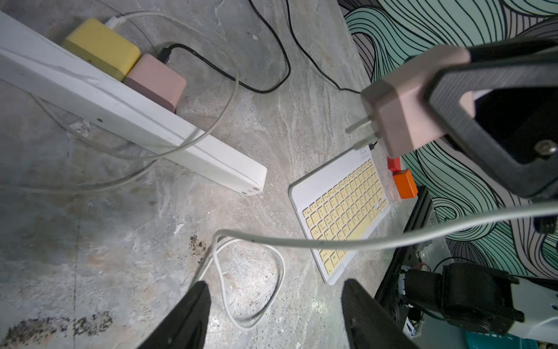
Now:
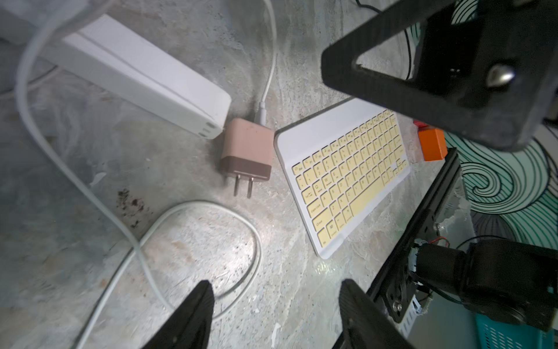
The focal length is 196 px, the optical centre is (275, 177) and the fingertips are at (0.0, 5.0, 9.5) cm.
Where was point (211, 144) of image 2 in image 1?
[247, 198]
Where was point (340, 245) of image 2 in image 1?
[342, 273]
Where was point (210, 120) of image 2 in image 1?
[256, 186]
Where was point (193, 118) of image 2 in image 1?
[244, 184]
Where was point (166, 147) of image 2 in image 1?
[219, 203]
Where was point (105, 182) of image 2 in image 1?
[183, 230]
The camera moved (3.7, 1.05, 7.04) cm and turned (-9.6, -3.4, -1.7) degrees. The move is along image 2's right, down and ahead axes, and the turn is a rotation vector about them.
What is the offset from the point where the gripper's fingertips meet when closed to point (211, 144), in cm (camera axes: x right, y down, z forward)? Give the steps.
Same point in image 1: (247, 198)
Lens distortion: small
With the camera's turn undone = (247, 198) rotated by (9.6, 3.4, 1.7) degrees = (259, 164)
Disparity in x = 259 - 211 = 48 px
Pixels from centre = 259 - 275 = -16 px
Depth = (focal length * move right - pixels from centre * move ahead) / disparity = (196 * 3.7 - (-16) * 7.04) / 48 = (725.2 - (-112.64)) / 48 = 837.84 / 48 = 17.5 cm
Right of the camera = (x - centre x) * depth / focal length = (211 - 275) * 17.5 / 196 = -5.7 cm
Down from the camera = (y - centre y) * depth / focal length = (144 - 177) * 17.5 / 196 = -2.9 cm
Offset = (right, down, depth) - fingertips = (-5.7, -2.9, 17.5) - (0.0, 5.0, 9.5) = (-5.7, -7.9, 8.0) cm
Between the fingers? no
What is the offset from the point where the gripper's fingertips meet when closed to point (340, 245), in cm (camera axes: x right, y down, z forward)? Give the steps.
Same point in image 1: (342, 273)
Lens distortion: small
With the camera's turn undone = (342, 273) rotated by (9.6, 3.4, 1.7) degrees = (348, 239)
Disparity in x = 348 - 340 = 8 px, too small to triangulate
Estimated depth ~ 24.6 cm
Right of the camera ~ 8.2 cm
Down from the camera ~ 7.9 cm
Offset = (right, down, depth) - fingertips = (8.2, 7.9, 24.6) - (0.0, 5.0, 9.5) = (8.2, 2.9, 15.1) cm
Between the fingers? no
